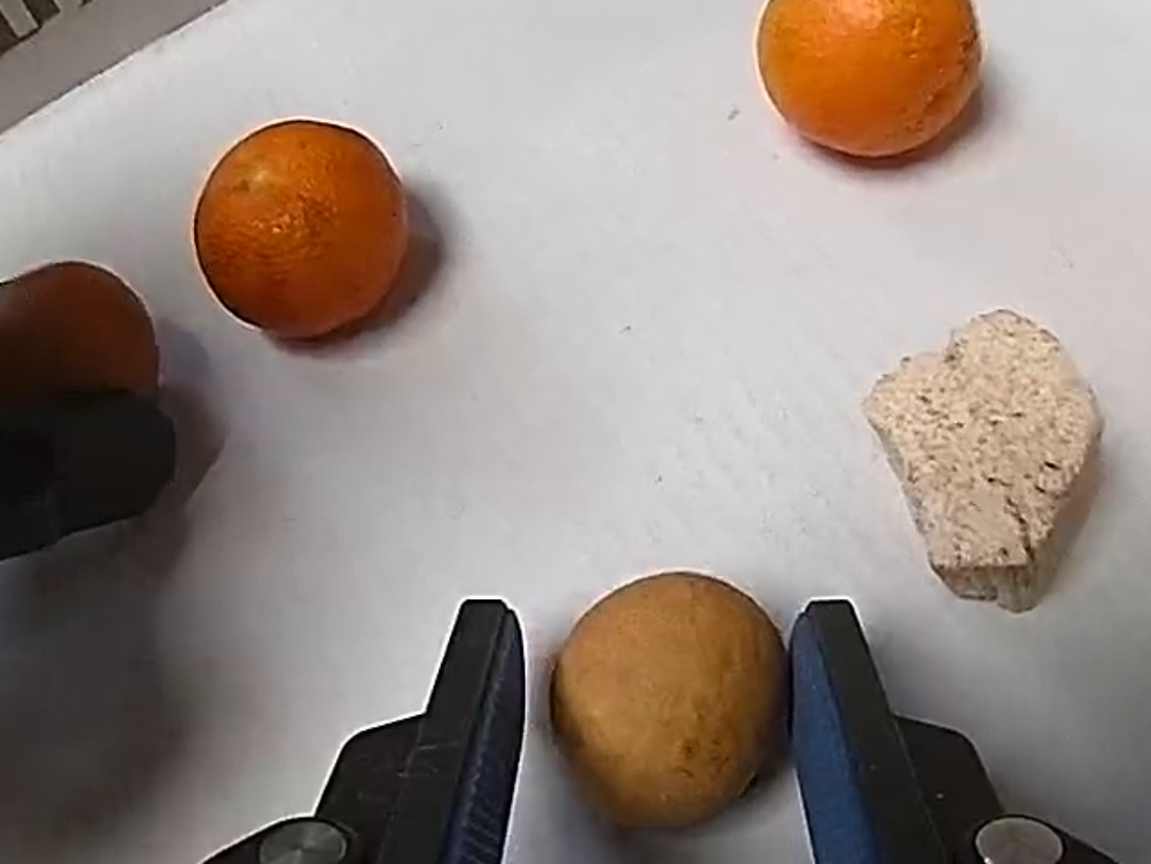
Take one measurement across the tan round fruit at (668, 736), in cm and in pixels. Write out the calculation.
True size: about 2.8 cm
Edges: (668, 573), (668, 827)
Size in the image = 827 - 573 = 254 px
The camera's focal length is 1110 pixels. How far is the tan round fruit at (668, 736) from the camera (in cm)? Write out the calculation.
Distance from the camera = focal length * true size / size in the image = 1110 * 2.8 / 254 = 12.2 cm
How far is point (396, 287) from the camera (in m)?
0.169
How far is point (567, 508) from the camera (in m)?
0.147
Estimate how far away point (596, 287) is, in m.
0.165
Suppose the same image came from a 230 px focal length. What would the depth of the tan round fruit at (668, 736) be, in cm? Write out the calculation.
Distance from the camera = focal length * true size / size in the image = 230 * 2.8 / 254 = 2.5 cm
